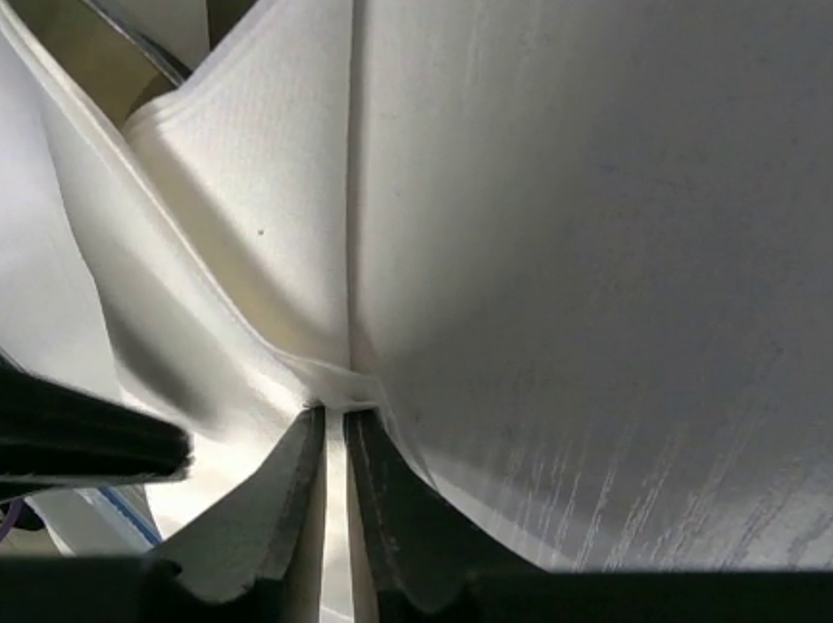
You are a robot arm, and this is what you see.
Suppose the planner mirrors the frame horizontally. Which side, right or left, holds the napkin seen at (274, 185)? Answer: Right
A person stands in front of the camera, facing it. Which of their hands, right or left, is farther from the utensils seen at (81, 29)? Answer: Left
